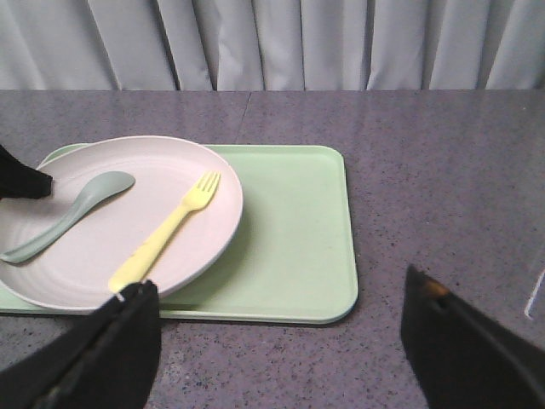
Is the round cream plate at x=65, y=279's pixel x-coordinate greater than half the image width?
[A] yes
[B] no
B

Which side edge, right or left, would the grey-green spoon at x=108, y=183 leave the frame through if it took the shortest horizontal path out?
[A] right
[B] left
B

